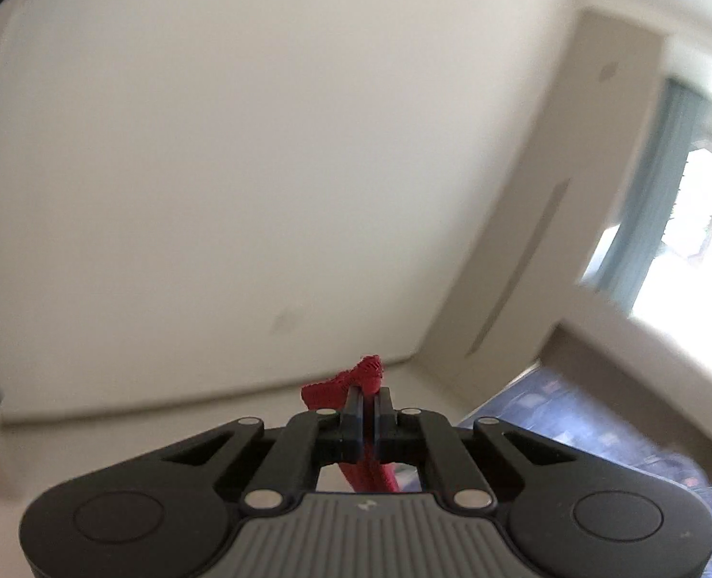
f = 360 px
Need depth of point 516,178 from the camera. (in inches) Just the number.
62.5
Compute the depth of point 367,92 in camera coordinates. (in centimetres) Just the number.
88.9
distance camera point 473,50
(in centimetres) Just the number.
102.2
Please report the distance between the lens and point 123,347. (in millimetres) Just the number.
781
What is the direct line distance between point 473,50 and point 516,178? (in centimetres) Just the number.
74.8
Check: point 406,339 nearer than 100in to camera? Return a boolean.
true
